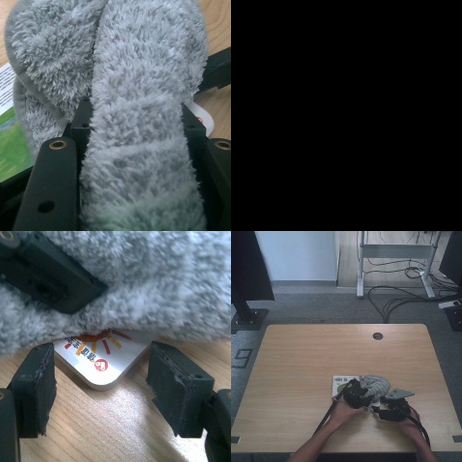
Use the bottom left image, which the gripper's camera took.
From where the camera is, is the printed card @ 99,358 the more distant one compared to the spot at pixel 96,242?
yes
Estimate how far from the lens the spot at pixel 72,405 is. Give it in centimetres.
10.3 cm
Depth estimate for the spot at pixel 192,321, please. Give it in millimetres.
83 mm
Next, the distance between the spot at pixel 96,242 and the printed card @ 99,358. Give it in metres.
0.053 m
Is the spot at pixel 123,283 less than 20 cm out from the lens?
yes
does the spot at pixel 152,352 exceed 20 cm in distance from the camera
no
